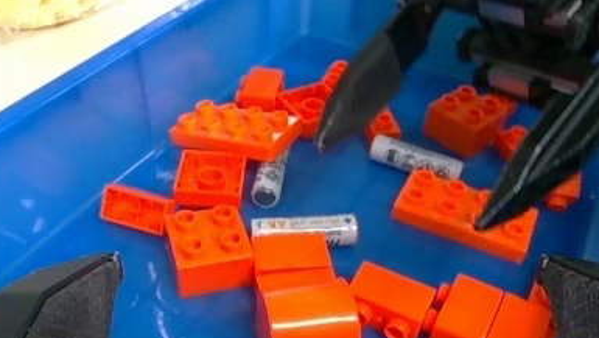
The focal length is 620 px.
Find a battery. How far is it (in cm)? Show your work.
Pixel: (339, 228)
Opposite edges: (251, 229), (358, 229)
Apparent span = 358 - 251 = 107 px
True span ~ 4.6 cm
Distance = focal length * true span / apparent span = 620 * 4.6 / 107 = 26.7 cm
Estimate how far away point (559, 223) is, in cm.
28.3
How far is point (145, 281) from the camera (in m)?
0.252
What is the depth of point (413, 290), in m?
0.235
